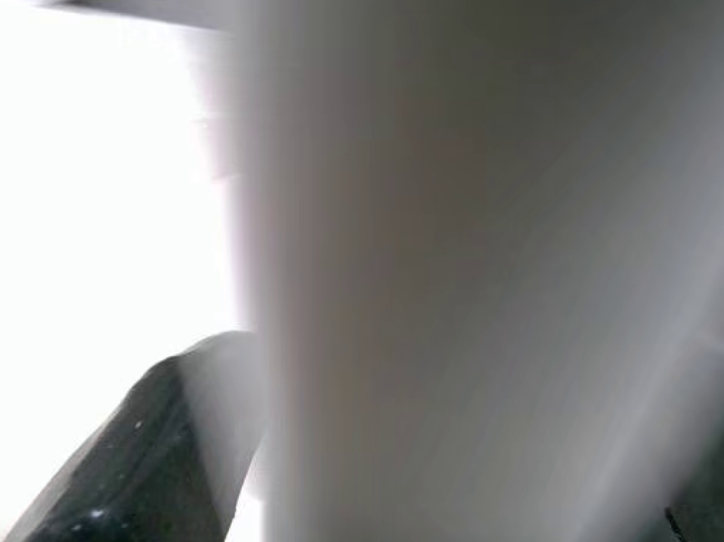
Query: Is the spot at pixel column 98, row 538 in excess of 1.7 inches from the lens? True or false?
Result: True
Query: Need depth of the spot at pixel column 191, row 478 from the camera. [inches] Digits only.
Result: 2.9
Query: Taking the spot at pixel column 163, row 525 as the closer one, how much farther is the spot at pixel column 636, row 69 in inches? Digits only.
Result: 1.0
Query: So how far away from us is the spot at pixel column 181, row 504 in this picture in inches? Digits only.
Result: 2.8
